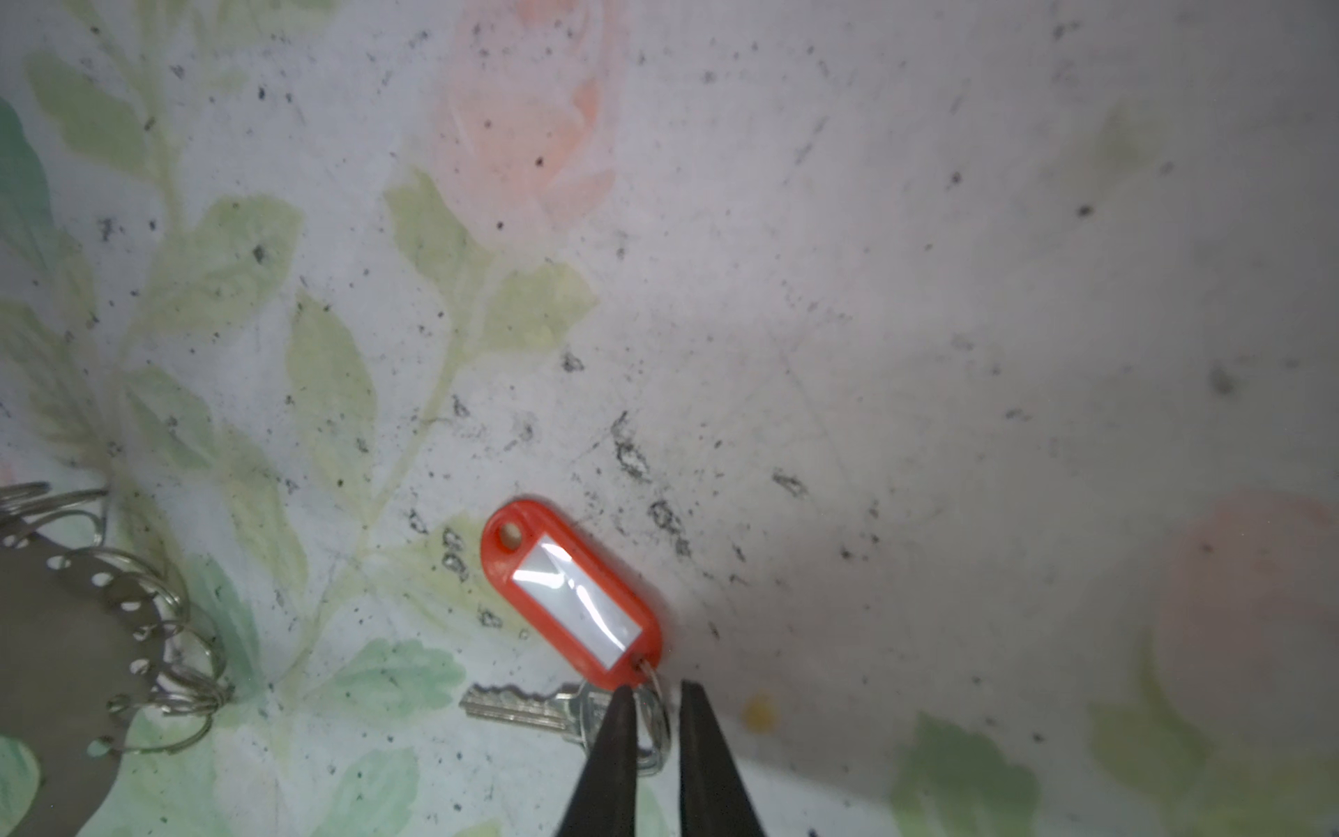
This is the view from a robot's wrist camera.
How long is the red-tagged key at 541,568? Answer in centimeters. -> 4.7cm
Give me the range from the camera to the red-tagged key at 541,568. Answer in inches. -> 4.2in
